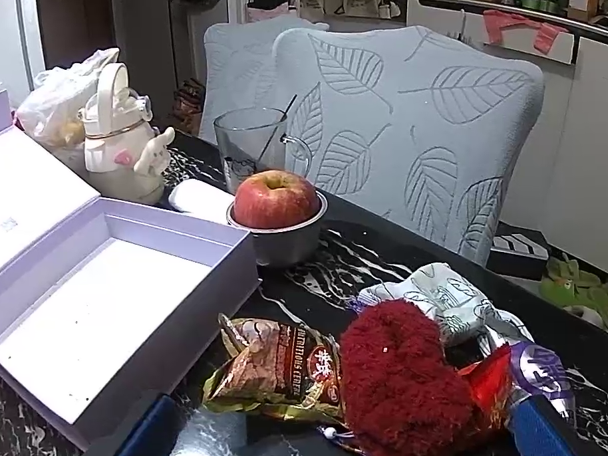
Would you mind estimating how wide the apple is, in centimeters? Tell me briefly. Roughly 7.8 centimetres.
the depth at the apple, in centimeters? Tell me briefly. 35.1 centimetres or so.
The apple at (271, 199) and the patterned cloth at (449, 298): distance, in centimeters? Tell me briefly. roughly 17.3 centimetres
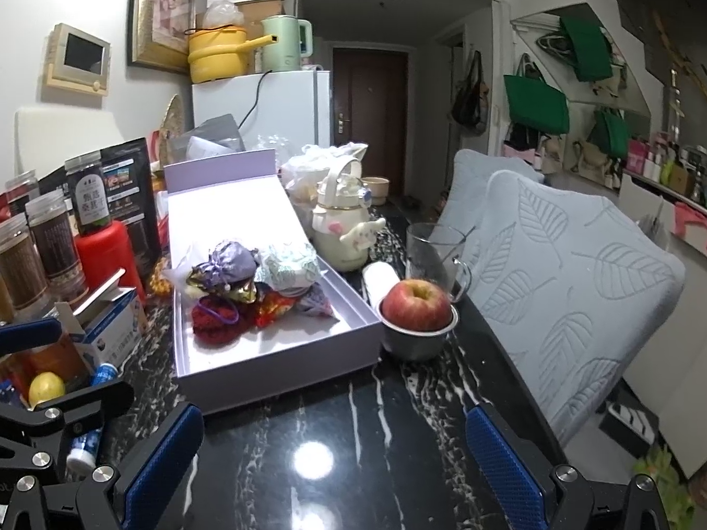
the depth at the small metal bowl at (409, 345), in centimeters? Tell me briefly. 34.6 centimetres or so.
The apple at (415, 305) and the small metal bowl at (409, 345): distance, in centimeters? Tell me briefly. roughly 4.6 centimetres
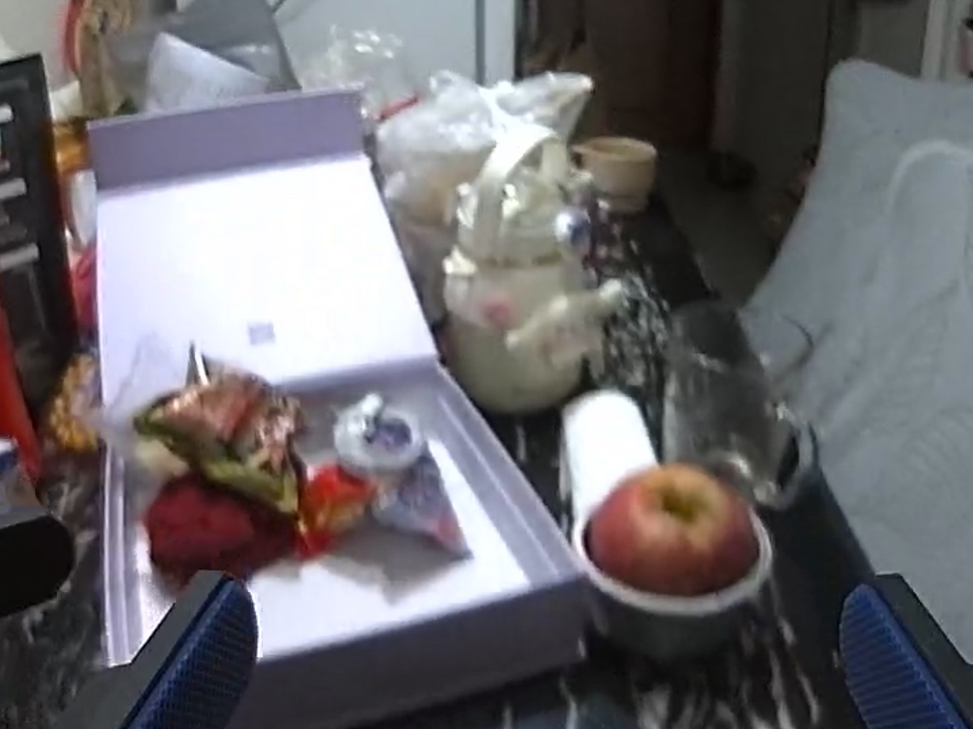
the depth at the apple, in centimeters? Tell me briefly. 36.7 centimetres or so.
